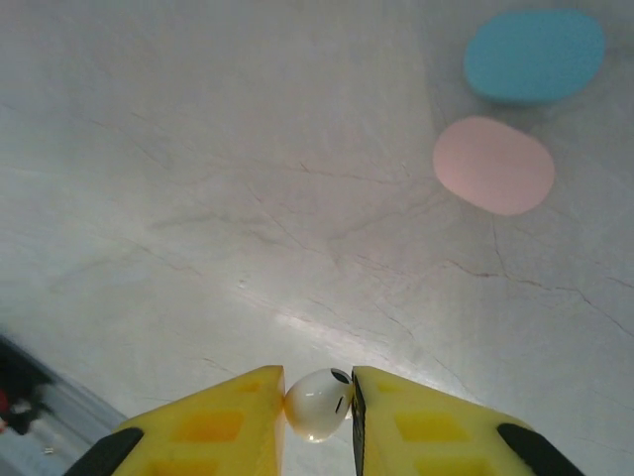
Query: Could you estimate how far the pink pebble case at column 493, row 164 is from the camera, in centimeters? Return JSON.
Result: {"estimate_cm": 19.4}
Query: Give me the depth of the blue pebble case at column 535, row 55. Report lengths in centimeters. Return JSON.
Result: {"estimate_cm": 18.3}
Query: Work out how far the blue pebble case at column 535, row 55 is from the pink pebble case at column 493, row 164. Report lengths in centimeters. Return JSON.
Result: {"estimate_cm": 5.3}
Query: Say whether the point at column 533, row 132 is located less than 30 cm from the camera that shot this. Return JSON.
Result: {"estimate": true}
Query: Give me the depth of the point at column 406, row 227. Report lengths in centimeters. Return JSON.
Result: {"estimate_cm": 23.6}
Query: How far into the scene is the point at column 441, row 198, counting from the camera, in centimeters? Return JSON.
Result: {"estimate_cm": 22.7}
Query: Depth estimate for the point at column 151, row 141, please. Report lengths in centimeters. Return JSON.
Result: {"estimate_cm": 29.7}
